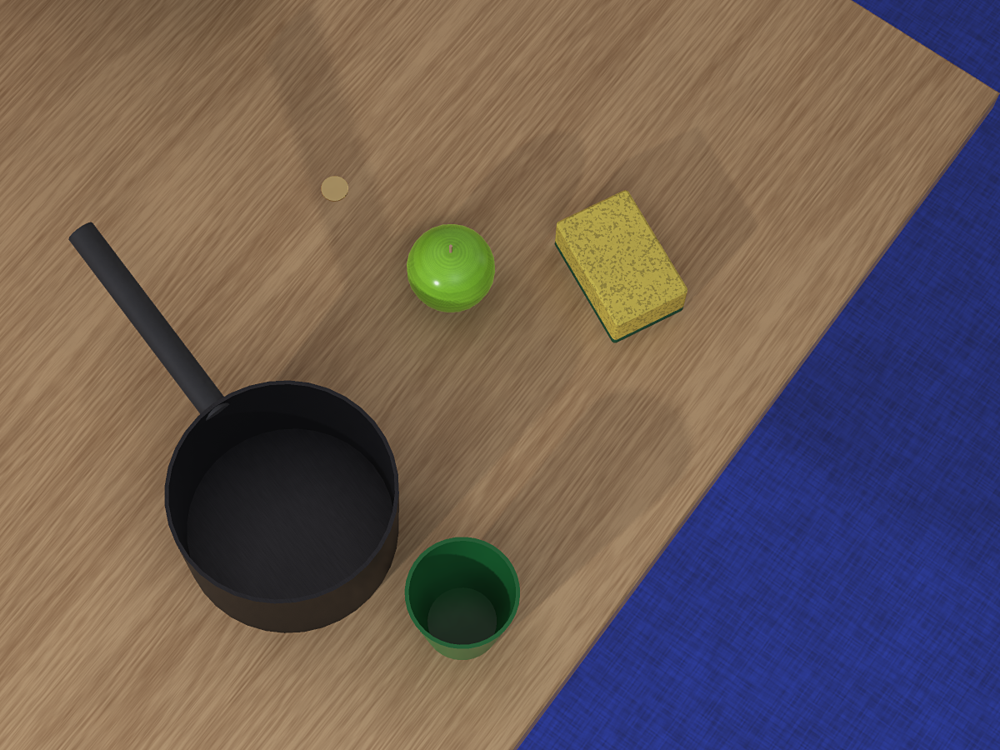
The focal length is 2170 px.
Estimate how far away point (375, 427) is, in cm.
159.2
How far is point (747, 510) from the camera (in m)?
2.481
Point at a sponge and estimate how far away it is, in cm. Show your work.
Pixel: (620, 266)
Edges: (587, 208), (654, 323)
Size in the image = sqrt((654 - 587)^2 + (323 - 208)^2) = 133 px
True size ≈ 10.6 cm
Depth = focal length * true size / size in the image = 2170 * 10.6 / 133 = 172.9 cm
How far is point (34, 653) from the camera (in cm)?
162.3
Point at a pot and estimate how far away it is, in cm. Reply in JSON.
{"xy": [267, 482], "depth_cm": 167.1}
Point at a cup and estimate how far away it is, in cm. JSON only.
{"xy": [462, 596], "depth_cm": 164.1}
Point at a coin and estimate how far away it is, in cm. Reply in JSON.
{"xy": [334, 188], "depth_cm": 176.3}
